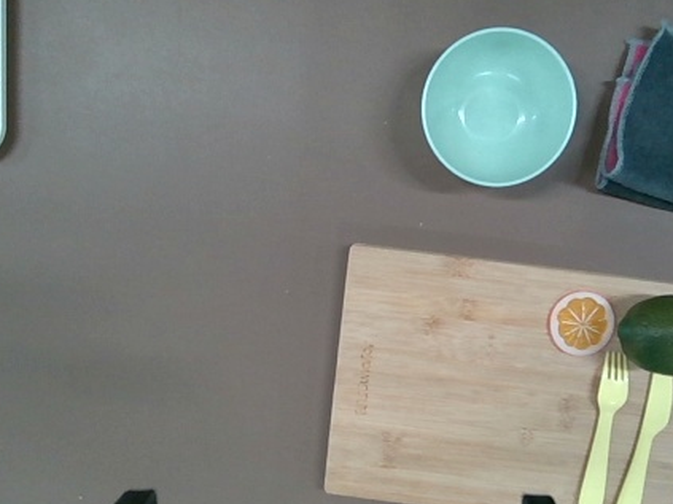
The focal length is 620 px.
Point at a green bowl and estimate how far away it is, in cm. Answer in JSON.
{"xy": [500, 91], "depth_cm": 51.0}
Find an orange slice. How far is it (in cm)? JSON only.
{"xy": [581, 318], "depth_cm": 53.8}
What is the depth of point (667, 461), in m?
0.565
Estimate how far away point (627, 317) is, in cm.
51.2
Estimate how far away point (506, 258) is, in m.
0.549
